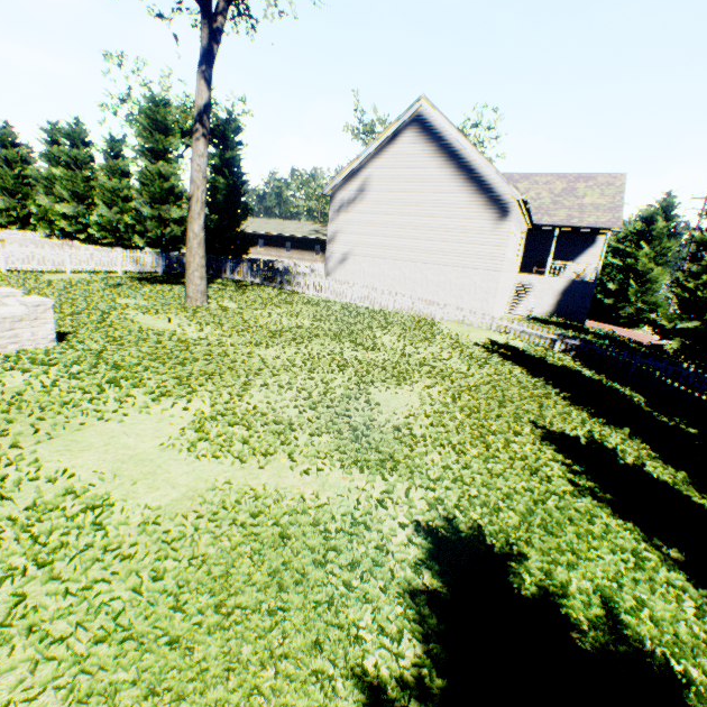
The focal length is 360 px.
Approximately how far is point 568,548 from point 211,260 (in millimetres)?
26619

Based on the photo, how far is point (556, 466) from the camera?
6.50 m

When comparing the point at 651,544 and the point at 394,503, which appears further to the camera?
the point at 651,544

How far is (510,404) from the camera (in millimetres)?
8543

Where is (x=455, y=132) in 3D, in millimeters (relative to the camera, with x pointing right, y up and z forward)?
(4819, 10460, 17045)

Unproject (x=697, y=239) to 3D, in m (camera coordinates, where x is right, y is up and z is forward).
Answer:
(16.97, 5.62, 17.77)

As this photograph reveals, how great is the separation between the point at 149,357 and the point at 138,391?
174 cm

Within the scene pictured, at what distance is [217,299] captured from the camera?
16341 mm

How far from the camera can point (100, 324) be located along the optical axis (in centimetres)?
994

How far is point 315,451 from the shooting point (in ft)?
17.2

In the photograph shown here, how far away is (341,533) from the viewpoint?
399cm

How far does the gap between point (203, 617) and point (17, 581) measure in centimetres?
153

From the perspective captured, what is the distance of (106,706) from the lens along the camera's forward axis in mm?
2312

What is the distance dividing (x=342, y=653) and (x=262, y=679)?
66 centimetres

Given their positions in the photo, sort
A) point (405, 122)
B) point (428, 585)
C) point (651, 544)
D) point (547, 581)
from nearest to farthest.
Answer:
point (428, 585)
point (547, 581)
point (651, 544)
point (405, 122)

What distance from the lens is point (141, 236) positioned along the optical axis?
31.5 m

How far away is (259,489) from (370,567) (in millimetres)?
1621

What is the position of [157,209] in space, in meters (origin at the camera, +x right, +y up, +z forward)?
(-16.96, 12.50, 31.06)

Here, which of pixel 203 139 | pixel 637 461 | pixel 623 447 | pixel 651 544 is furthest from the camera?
pixel 203 139

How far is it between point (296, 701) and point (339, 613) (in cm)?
76

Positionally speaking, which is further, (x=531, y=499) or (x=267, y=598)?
(x=531, y=499)

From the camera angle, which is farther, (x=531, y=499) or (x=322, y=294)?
(x=322, y=294)

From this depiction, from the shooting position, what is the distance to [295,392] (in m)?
7.02
